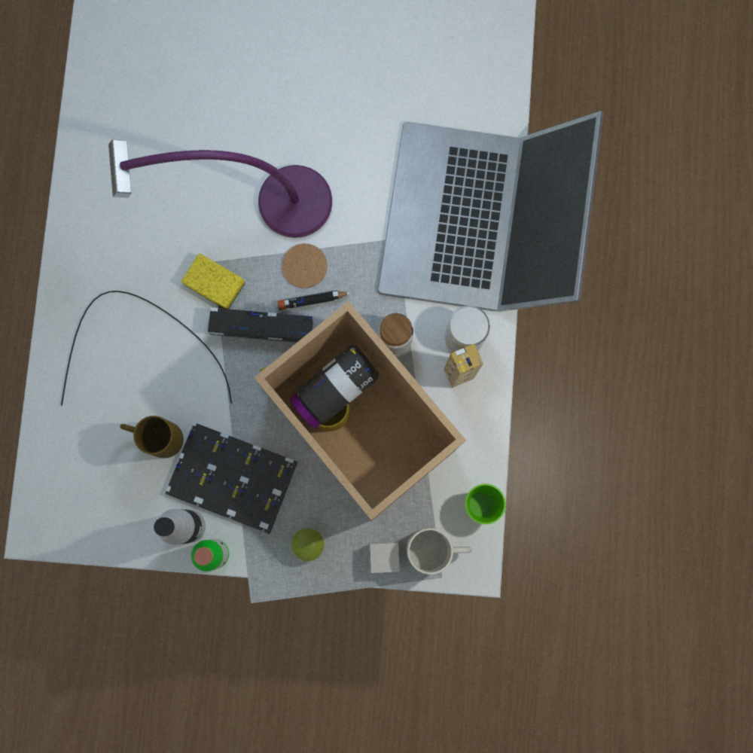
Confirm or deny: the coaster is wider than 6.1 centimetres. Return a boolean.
True

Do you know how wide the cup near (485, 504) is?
The cup near (485, 504) is roughly 8 centimetres across.

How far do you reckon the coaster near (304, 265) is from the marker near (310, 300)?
The distance separating the coaster near (304, 265) and the marker near (310, 300) is roughly 7 centimetres.

